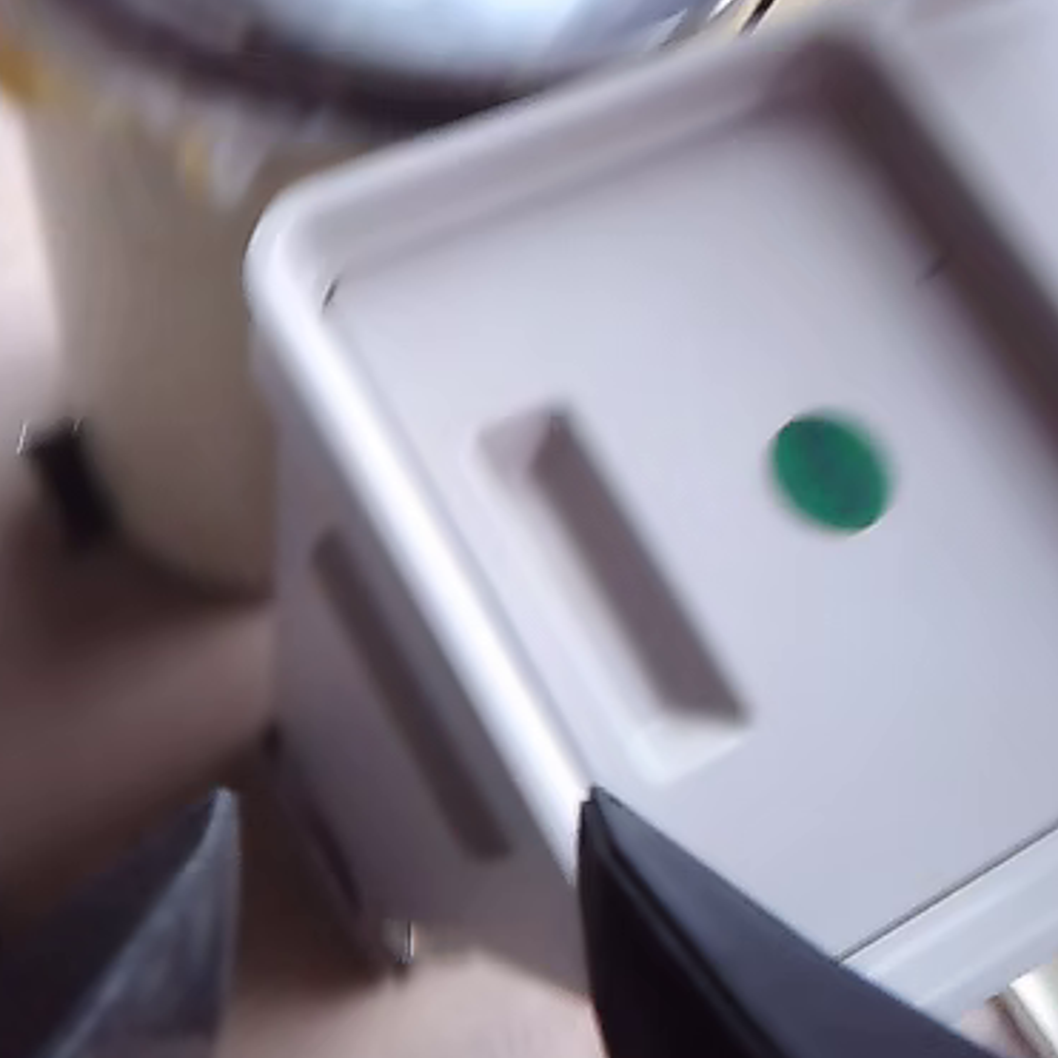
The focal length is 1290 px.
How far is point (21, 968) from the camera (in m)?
0.093
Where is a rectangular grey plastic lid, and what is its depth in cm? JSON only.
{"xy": [959, 218], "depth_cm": 41.8}
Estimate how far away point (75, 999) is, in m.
0.088
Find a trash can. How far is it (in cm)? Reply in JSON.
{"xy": [201, 38], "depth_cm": 40.4}
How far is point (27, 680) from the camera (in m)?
0.946
